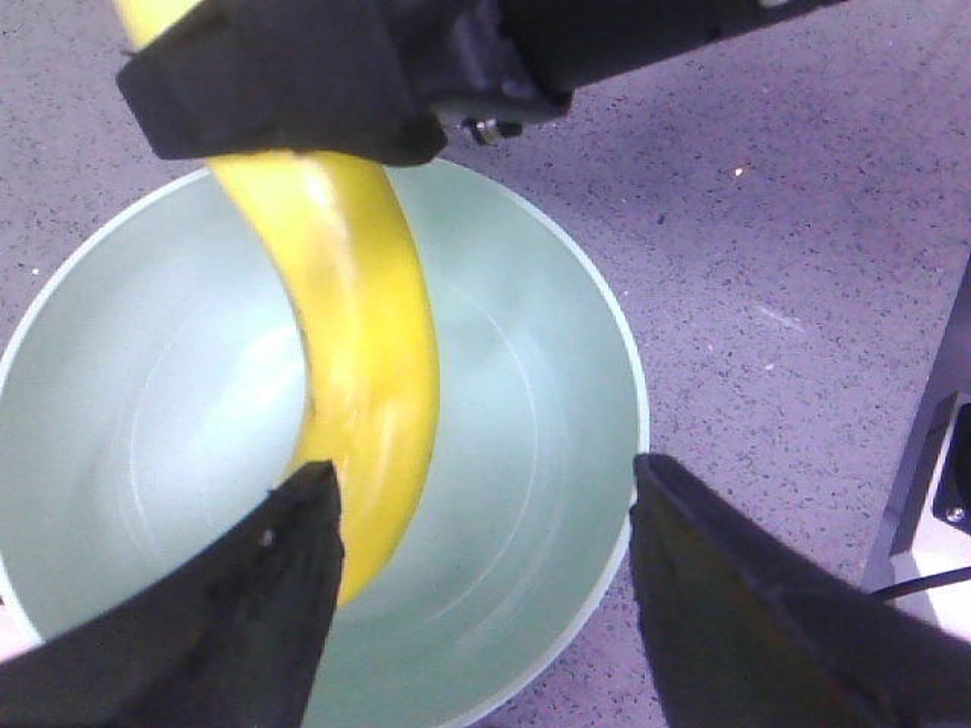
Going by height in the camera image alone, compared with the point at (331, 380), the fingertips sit lower.
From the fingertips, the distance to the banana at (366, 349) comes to 3in.
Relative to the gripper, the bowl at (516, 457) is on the right.
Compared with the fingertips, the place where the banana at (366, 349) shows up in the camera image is higher.
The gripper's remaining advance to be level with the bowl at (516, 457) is 6in.
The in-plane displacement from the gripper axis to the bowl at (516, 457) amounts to 1in right and 3in down.
